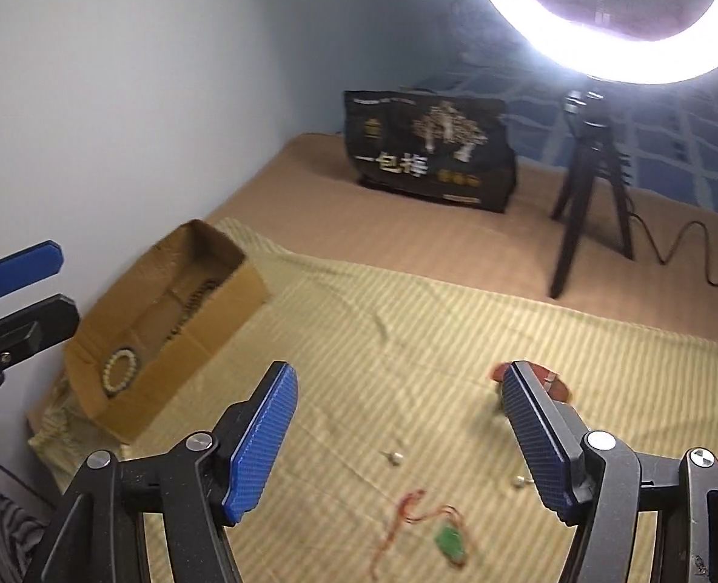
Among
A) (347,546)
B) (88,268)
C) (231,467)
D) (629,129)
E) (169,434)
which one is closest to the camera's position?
(231,467)

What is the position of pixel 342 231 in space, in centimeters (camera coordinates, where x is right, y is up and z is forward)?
(-2.2, 7.9, 48.6)

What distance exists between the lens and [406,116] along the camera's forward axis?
433mm

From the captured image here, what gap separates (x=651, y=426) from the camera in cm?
21.9

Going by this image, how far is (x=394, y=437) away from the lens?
0.934 ft

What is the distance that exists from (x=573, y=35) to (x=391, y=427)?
355 millimetres

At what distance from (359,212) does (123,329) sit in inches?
14.65

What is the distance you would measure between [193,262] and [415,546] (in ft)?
1.46

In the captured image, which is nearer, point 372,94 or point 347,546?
point 347,546

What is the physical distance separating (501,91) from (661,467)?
0.93 metres

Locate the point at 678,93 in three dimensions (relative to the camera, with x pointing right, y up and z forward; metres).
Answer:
(0.875, 0.545, 0.634)

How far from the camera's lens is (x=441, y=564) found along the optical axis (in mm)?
207

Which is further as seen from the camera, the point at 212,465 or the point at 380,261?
the point at 380,261

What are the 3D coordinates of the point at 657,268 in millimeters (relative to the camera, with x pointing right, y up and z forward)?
(333, 21, 320)

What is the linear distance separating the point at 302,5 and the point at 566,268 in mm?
671

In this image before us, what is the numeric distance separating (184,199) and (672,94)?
1.21 metres

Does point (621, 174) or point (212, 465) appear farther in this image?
point (621, 174)

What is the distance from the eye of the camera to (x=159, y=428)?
340mm

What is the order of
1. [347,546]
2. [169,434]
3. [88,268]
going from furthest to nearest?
1. [88,268]
2. [169,434]
3. [347,546]

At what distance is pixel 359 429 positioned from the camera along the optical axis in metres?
0.30

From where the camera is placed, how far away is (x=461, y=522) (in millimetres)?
225

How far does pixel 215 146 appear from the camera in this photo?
0.58 metres

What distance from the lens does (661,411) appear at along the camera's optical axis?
0.730ft
